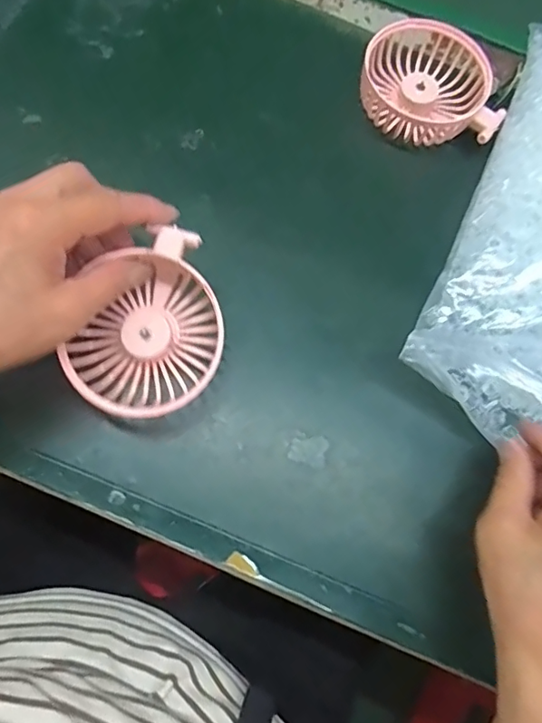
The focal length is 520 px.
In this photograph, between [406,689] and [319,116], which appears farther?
[406,689]

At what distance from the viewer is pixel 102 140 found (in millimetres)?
368

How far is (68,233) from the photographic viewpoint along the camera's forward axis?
0.245 metres

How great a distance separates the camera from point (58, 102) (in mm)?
367

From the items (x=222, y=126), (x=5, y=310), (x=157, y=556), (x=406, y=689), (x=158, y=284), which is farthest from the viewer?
(x=406, y=689)

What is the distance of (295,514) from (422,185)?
246 mm

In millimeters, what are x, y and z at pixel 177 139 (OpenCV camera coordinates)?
(-66, -157, 367)

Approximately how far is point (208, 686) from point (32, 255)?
279 mm

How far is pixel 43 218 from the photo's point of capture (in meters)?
0.238

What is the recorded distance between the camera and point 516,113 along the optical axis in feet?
1.187

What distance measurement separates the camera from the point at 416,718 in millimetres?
884

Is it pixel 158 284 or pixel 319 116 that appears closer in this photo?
pixel 158 284

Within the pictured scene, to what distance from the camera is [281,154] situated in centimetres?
37.2

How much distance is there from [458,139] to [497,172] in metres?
0.044

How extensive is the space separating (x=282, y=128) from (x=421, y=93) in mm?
104

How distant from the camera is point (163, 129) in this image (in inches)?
14.56

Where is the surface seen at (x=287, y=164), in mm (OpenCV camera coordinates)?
(12, -141, 372)

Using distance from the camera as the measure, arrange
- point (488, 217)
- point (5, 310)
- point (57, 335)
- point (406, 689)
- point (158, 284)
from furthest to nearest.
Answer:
point (406, 689) > point (488, 217) > point (158, 284) > point (57, 335) > point (5, 310)

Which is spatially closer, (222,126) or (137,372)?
(137,372)

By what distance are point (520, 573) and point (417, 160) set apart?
280mm

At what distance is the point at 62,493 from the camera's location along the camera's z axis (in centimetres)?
29.4

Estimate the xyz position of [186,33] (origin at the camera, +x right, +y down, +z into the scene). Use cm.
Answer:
(-6.4, -24.6, 39.0)

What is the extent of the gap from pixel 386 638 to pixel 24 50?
1.497 ft
